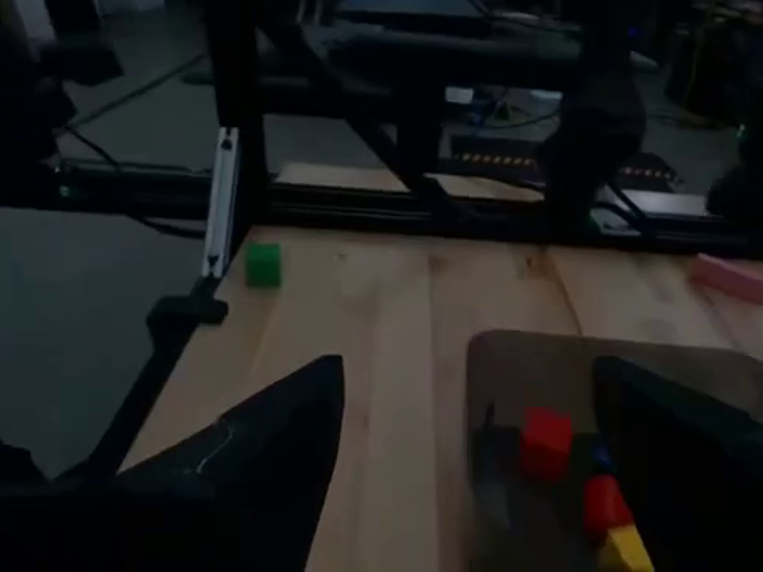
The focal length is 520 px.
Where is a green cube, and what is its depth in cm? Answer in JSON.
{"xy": [264, 253], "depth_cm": 47.4}
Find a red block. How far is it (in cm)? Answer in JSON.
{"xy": [547, 436], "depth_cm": 31.4}
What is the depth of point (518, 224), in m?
0.59
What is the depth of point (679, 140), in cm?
373.3
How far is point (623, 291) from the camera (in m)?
0.53
